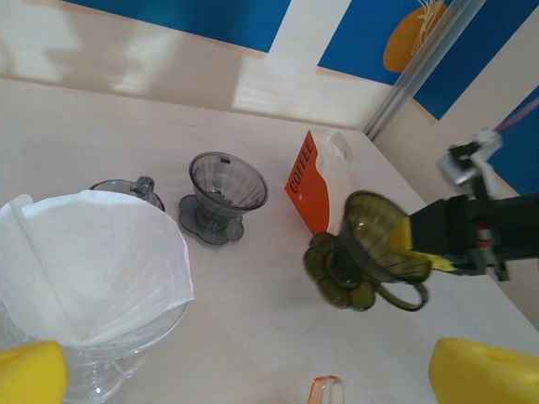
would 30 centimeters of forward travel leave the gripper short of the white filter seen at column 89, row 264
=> no
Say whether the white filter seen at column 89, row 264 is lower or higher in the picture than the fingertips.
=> higher
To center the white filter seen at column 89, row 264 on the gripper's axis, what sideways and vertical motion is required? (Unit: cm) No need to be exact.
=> 10 centimeters to the left and 5 centimeters down
